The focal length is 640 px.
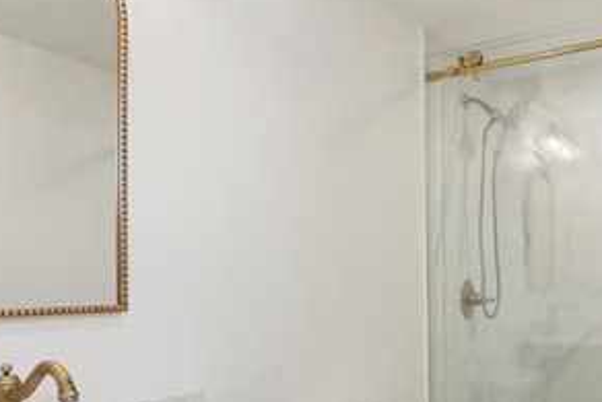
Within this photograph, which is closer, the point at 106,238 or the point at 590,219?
the point at 106,238

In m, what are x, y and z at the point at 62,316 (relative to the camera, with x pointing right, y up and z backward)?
(-0.44, -0.22, -1.20)

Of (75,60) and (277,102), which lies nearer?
(75,60)

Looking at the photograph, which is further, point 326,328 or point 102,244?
point 326,328

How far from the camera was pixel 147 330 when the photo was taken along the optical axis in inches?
52.7

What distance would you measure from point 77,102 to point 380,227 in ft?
3.86

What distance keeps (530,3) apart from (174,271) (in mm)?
1706

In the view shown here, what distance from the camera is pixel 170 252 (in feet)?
4.65

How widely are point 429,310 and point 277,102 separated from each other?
1.10 metres

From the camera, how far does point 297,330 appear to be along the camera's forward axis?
5.73ft

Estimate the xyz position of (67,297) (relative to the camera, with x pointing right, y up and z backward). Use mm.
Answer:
(-439, -187, -1207)

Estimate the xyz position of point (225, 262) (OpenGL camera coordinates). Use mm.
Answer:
(-180, -155, -1545)

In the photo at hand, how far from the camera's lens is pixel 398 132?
2364 mm

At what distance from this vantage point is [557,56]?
7.23 feet

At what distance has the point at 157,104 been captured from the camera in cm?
144

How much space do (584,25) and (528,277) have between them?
33.6 inches

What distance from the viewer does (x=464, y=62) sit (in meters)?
2.42

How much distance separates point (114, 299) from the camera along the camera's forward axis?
1.28 m

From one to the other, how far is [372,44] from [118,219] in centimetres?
125

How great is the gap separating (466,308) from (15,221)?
5.49 feet

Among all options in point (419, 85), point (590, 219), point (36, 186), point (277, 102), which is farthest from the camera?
point (419, 85)

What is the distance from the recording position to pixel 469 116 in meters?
2.42

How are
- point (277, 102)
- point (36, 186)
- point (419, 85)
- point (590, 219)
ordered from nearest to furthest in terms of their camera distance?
1. point (36, 186)
2. point (277, 102)
3. point (590, 219)
4. point (419, 85)
